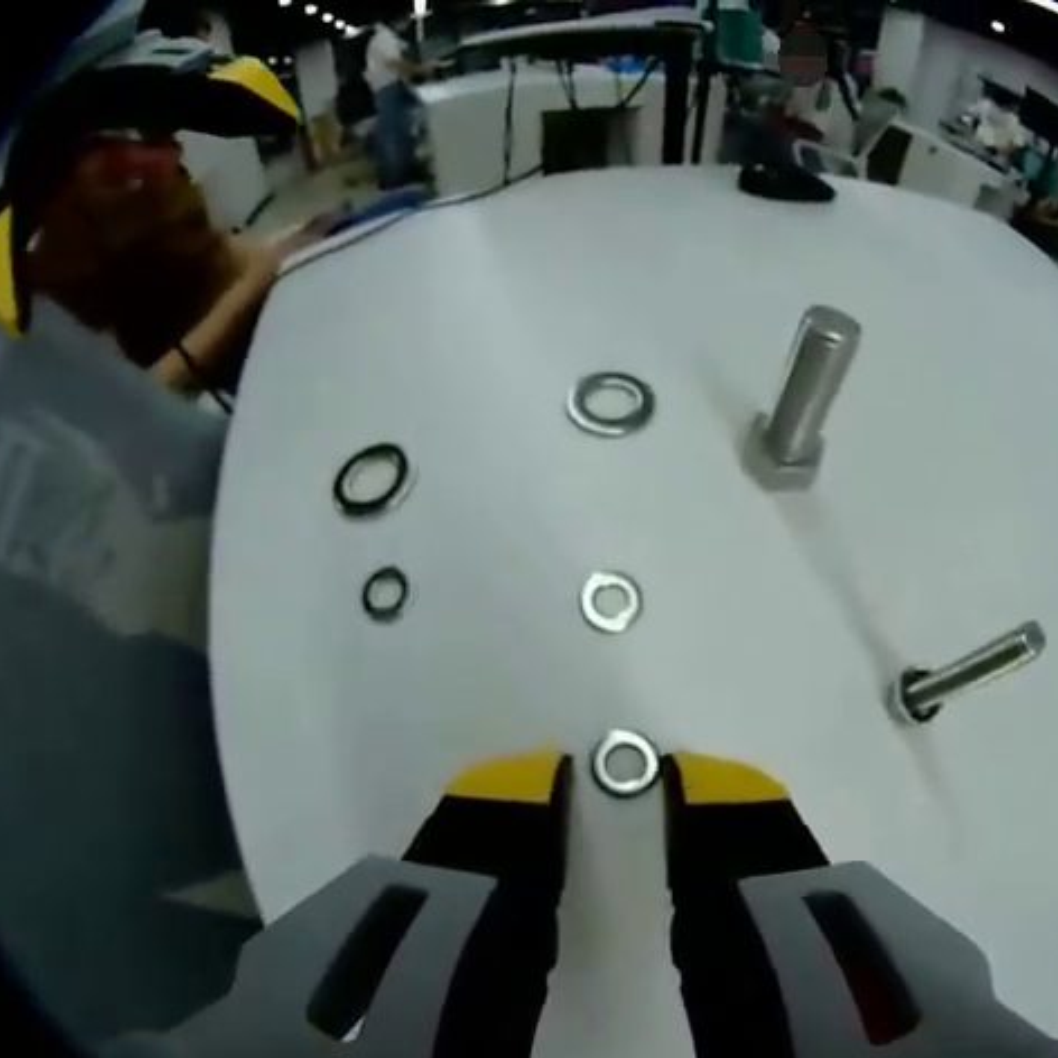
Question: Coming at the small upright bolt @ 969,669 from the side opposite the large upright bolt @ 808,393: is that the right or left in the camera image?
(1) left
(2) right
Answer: 2

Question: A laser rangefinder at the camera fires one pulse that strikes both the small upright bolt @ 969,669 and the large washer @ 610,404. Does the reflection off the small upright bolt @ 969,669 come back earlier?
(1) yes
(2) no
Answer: 1

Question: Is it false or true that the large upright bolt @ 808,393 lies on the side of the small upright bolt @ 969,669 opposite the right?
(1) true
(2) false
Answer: 1

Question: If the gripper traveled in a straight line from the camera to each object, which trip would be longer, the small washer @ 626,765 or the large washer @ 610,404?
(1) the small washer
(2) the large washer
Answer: 2

